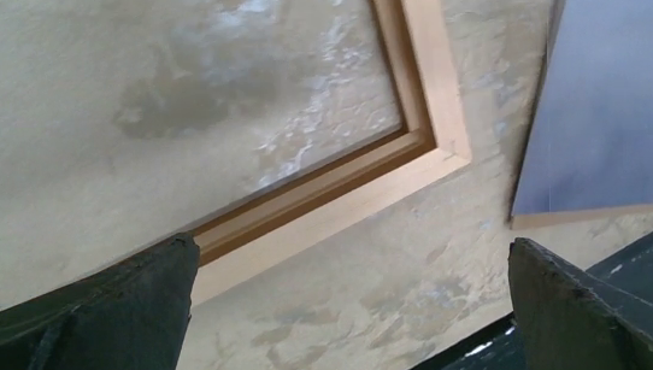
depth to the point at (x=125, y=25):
0.17 m.
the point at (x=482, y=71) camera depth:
0.23 m.
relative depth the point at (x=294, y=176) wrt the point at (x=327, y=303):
-0.03 m.
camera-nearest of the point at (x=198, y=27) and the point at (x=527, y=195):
The point at (x=198, y=27).
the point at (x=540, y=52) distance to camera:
0.23 m.
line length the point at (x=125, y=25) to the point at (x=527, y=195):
0.20 m.
